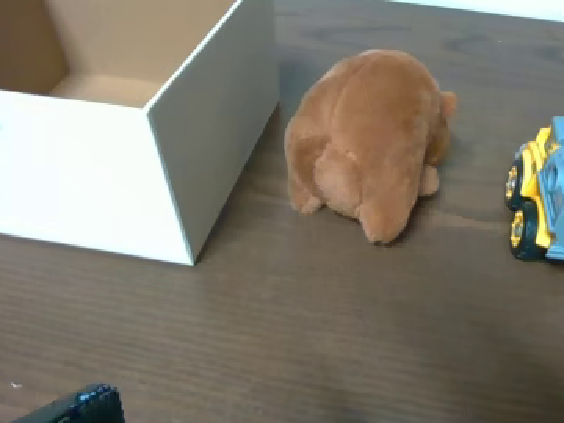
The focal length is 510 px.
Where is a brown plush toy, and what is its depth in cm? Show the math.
Position in the image: (367, 132)
Opposite edges: (339, 212), (405, 53)
Span in pixels = sqrt((405 - 339)**2 + (212 - 53)**2) = 172 px
Actual span ~ 9.9 cm
Depth = focal length * actual span / span in pixels = 510 * 9.9 / 172 = 29.4 cm
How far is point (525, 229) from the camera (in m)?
0.296
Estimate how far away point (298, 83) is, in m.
0.433
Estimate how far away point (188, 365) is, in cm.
24.8
